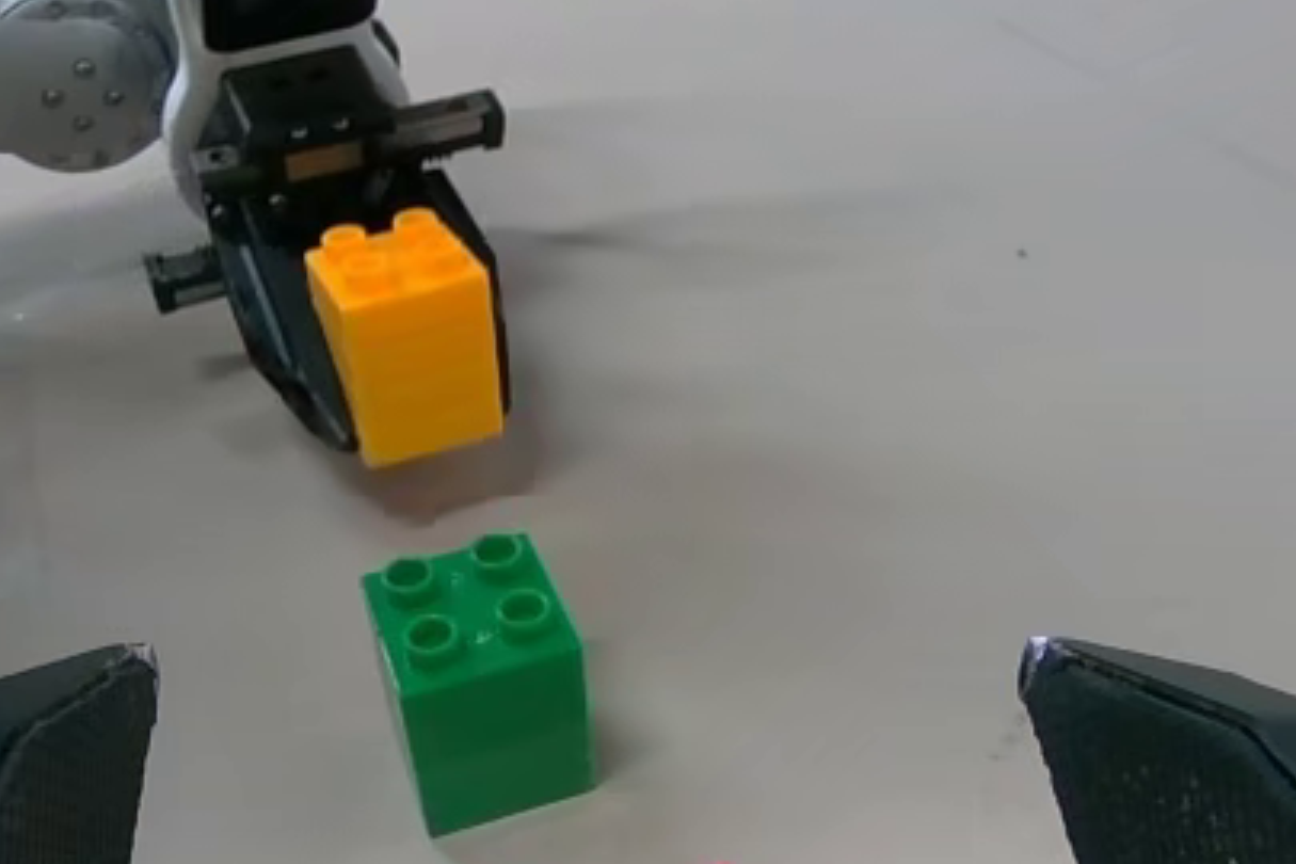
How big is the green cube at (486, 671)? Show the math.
Physical size ≈ 4.5 cm
Endpoints: (454, 554), (523, 807)
Apparent size = √((523 − 454)² + (807 − 554)²) = 262 px
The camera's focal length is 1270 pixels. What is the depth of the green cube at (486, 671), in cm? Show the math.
Distance = focal length × physical size / apparent size = 1270 × 4.5 / 262 = 21.8 cm
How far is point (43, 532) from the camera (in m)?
0.30
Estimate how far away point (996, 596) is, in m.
0.24
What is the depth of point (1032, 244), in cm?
34.2
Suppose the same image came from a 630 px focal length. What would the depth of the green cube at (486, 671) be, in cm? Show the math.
Distance = focal length × physical size / apparent size = 630 × 4.5 / 262 = 10.8 cm
